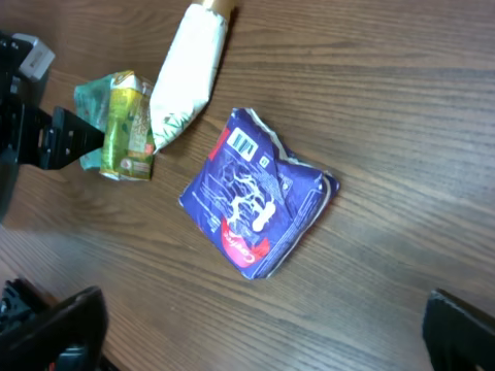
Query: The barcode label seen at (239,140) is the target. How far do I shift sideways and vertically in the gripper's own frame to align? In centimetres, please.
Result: 2.4 cm left, then 2.7 cm down
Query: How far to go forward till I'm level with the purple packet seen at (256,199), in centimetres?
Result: About 20.8 cm
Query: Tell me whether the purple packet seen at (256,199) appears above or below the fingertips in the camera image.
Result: Above
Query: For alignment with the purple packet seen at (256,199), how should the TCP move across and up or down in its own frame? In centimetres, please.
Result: 0.8 cm left, then 7.3 cm down
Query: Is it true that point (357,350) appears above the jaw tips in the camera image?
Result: No
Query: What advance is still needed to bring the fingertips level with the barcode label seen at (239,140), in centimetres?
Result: About 24.4 cm
